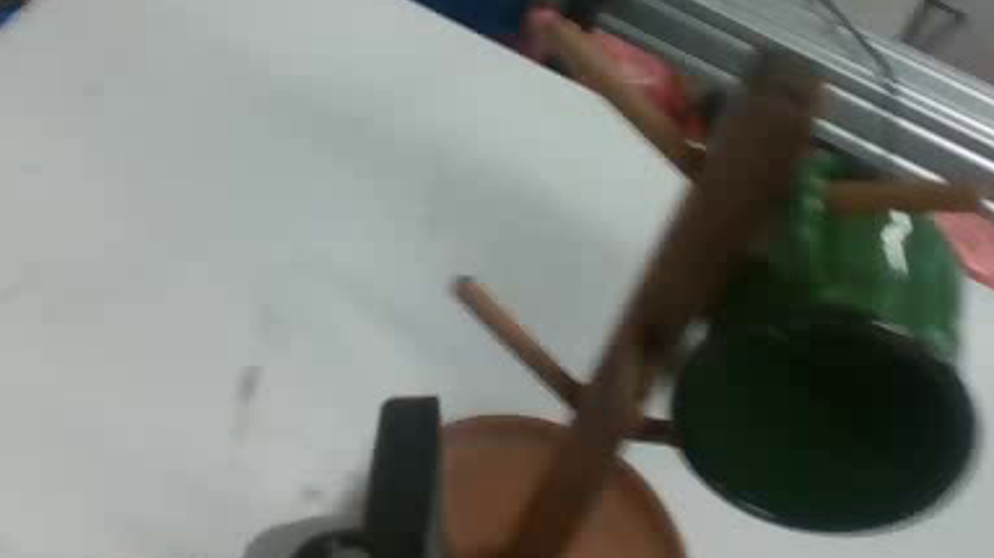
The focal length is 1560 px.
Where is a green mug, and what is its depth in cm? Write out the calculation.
Location: (821, 398)
Edges: (763, 518), (939, 230)
Span in the image = √((939 - 763)² + (518 - 230)²) = 338 px
Real span ≈ 10.3 cm
Distance = focal length × real span / span in the image = 1560 × 10.3 / 338 = 47.5 cm
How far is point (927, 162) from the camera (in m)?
1.009
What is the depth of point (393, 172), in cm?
80.7
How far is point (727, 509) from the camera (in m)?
0.712
